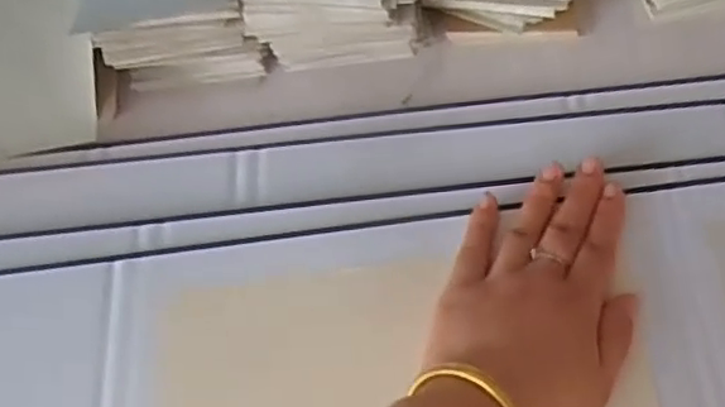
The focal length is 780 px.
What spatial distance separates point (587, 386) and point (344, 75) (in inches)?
10.06

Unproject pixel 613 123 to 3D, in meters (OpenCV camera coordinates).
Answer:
(0.145, -0.045, 0.437)

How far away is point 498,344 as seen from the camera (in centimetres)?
32.2

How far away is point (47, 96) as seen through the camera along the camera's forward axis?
0.51 meters

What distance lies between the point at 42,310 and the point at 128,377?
0.36 metres

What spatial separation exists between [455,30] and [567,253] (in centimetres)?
18.7

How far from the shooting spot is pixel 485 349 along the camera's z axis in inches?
12.62

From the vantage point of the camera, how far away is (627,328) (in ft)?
1.14

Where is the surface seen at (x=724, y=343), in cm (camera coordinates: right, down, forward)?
(17.4, 6.6, 35.1)

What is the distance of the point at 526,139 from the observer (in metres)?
0.45

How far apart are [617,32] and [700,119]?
0.08 meters

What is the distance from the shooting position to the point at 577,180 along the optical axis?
39.5 cm

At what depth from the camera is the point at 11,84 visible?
1.696ft

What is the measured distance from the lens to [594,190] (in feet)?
1.27

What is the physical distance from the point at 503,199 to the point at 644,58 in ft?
0.48

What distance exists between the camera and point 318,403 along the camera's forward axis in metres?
0.39

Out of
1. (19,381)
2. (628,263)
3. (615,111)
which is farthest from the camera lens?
(19,381)

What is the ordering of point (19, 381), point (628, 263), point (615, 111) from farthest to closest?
point (19, 381), point (615, 111), point (628, 263)

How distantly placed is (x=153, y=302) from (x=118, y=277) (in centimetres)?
2.8

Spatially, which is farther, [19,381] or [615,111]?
[19,381]

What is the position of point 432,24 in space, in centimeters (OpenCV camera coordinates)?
(4.7, -11.1, 49.7)
